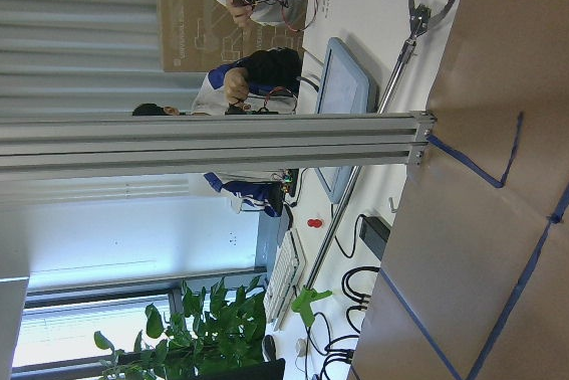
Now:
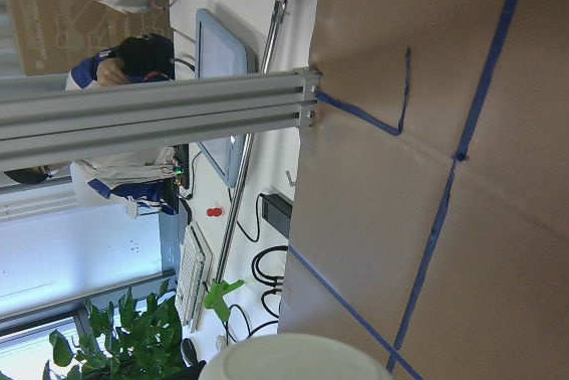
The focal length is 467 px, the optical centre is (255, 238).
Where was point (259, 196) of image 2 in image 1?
[360, 216]
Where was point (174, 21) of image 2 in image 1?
[306, 43]
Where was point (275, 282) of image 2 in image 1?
[362, 300]
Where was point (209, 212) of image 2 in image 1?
[310, 222]
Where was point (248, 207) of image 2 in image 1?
[347, 225]
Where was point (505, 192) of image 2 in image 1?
out of view
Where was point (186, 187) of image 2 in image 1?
[292, 195]
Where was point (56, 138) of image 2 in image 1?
[200, 154]
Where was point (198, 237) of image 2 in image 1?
[295, 243]
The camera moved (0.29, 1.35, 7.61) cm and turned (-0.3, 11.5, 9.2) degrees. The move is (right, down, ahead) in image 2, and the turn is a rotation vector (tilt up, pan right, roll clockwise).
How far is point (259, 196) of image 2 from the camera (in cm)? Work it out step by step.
Same point in image 1: (360, 216)
Lens distortion: small
Corrected for the turn = (360, 216) rotated by (0.3, -11.5, -9.2) degrees = (260, 205)
Shift in y = 205 - 196 = 9 px, too small to triangulate
Depth ~ 91.0 cm
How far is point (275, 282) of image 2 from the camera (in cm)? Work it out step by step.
Same point in image 1: (362, 300)
Lens distortion: small
Corrected for the turn = (362, 300) rotated by (0.3, -11.5, -9.2) degrees = (275, 286)
Shift in y = 286 - 282 = 4 px, too small to triangulate
Depth ~ 86.7 cm
